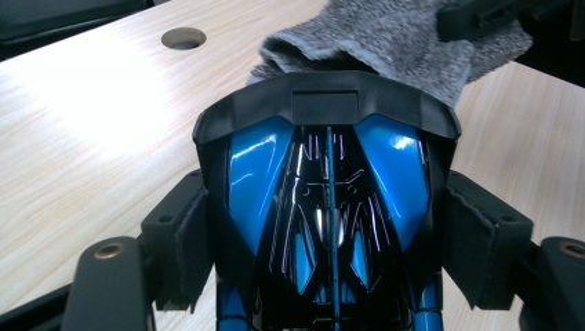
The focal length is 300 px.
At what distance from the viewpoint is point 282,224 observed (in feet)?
0.25

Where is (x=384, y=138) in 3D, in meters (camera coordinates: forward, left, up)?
(0.079, -0.024, 0.007)

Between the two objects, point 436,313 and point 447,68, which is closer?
point 436,313

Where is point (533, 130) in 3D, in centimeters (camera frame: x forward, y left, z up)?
(30.0, -24.2, 3.6)

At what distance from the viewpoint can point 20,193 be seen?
0.679 ft

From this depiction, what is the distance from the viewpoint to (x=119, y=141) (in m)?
0.24

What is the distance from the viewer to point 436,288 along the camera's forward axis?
0.252 ft

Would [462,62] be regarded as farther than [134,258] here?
Yes

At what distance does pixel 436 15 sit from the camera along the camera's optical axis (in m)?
0.16

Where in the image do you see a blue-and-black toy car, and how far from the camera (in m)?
[329, 200], 0.077 m

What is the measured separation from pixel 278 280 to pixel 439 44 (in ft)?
0.51

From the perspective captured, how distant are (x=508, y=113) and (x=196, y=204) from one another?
353mm

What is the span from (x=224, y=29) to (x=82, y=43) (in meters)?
0.15

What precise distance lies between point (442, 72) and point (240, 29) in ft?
0.93

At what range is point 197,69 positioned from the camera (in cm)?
31.0

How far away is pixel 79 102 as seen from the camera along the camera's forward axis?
266 mm

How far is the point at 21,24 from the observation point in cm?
73.5

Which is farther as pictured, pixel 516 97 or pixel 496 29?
pixel 516 97
